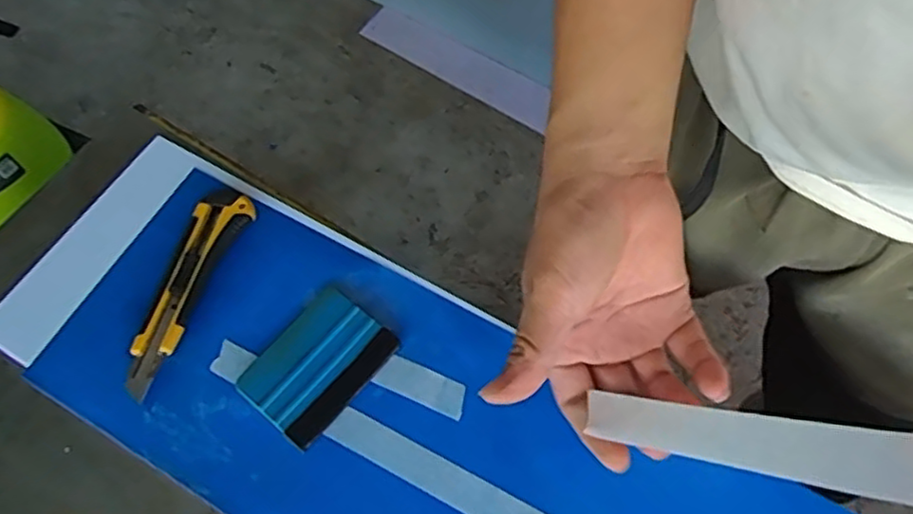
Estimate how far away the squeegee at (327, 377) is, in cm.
47.7
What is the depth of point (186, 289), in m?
0.488
